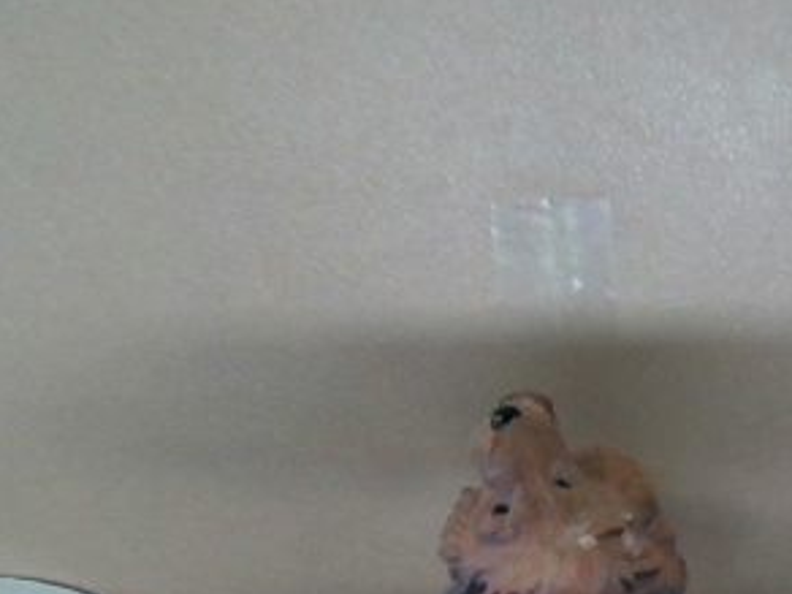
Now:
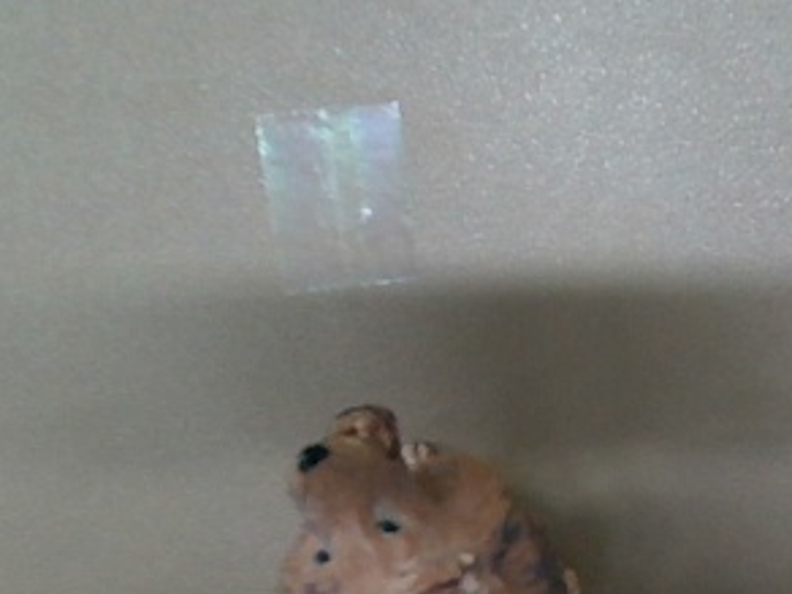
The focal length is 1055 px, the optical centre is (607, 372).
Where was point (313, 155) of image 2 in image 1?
[535, 237]
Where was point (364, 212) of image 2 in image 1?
[576, 285]
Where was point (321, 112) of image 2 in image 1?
[544, 202]
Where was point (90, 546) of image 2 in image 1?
[331, 555]
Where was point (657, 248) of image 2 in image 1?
out of view
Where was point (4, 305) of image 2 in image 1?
[274, 352]
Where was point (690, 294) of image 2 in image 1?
out of view
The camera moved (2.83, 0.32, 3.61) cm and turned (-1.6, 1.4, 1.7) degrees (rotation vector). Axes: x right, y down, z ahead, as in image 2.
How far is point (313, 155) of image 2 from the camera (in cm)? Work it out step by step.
Same point in image 1: (535, 237)
Lens distortion: small
With the camera's turn undone = (535, 237) rotated by (1.6, -1.4, -1.7) degrees = (504, 209)
Parallax in x = 504 - 313 = 191 px
Pixels from centre = 504 - 607 = -103 px
Depth = (focal length * move right - pixels from centre * move ahead) / parallax = (1055 * 2.83 - (-103) * 3.61) / 191 = (2985.65 - (-371.83)) / 191 = 3357.48 / 191 = 17.6 cm
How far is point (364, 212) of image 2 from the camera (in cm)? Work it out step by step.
Same point in image 1: (576, 285)
Lens distortion: small
With the camera's turn undone = (576, 285) rotated by (1.6, -1.4, -1.7) degrees = (547, 257)
Parallax in x = 547 - 364 = 183 px
Pixels from centre = 547 - 607 = -60 px
Depth = (focal length * move right - pixels from centre * move ahead) / parallax = (1055 * 2.83 - (-60) * 3.61) / 183 = (2985.65 - (-216.6)) / 183 = 3202.25 / 183 = 17.5 cm
